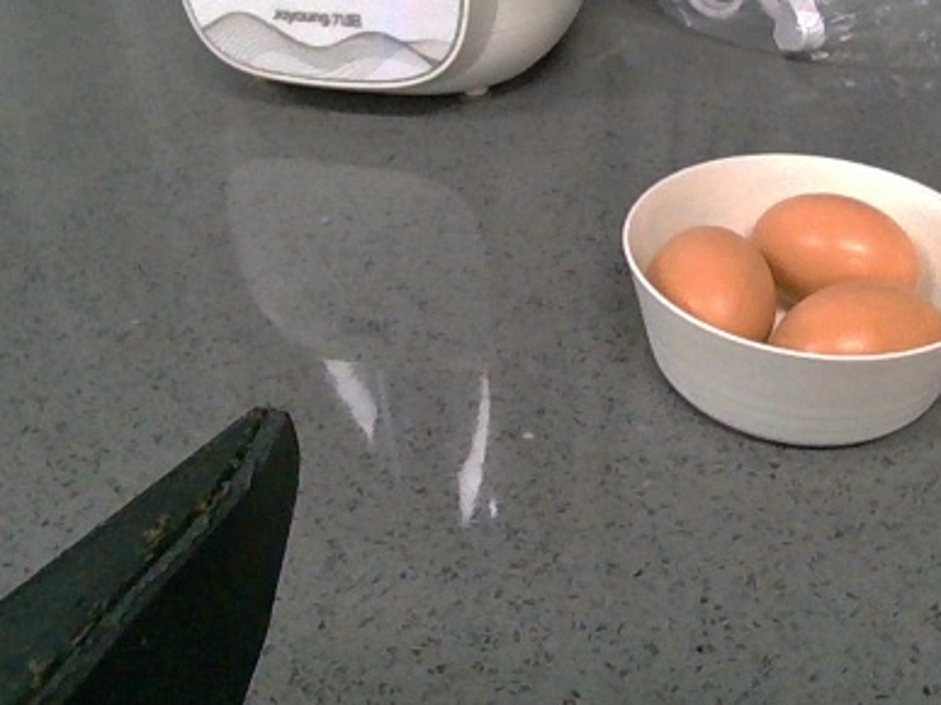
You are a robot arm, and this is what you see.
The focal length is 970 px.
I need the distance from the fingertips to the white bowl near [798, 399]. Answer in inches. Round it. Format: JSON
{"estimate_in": 7}
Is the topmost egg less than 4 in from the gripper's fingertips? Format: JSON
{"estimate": false}
